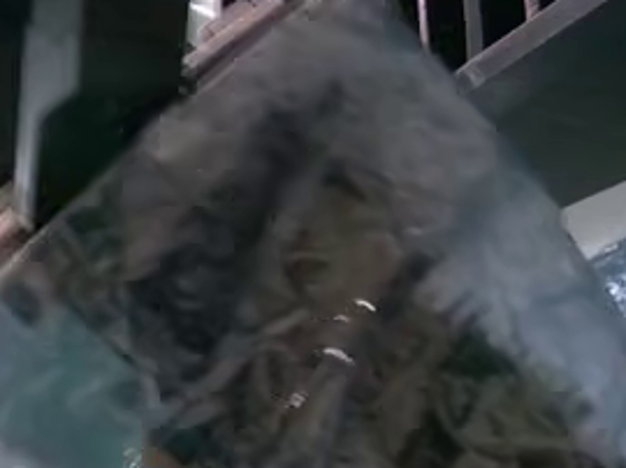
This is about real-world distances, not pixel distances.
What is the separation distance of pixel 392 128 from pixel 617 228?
1.460 ft

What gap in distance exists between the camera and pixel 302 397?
0.170 metres

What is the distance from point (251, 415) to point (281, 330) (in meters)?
0.017

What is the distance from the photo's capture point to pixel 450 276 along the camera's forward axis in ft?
0.603

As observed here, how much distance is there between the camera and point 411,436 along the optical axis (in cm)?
17.7

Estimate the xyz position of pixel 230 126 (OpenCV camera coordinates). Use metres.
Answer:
(-0.016, -0.020, 0.173)

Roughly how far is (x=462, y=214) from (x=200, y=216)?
0.177 ft

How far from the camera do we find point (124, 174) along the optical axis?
0.165 meters

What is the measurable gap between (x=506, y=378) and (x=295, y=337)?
4.5cm

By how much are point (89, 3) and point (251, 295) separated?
0.059 m

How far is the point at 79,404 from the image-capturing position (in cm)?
16.3

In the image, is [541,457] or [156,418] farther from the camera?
[541,457]

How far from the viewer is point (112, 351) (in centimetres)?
16.3

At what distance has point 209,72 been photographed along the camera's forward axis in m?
0.175

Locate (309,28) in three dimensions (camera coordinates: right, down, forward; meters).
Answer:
(-0.001, -0.040, 0.183)

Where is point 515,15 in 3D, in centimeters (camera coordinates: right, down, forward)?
(10.7, -11.5, 50.8)

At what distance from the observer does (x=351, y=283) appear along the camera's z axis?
0.578 feet

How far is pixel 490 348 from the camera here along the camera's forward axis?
0.184m

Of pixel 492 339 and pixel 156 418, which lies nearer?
pixel 156 418

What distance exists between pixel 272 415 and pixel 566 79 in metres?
0.370
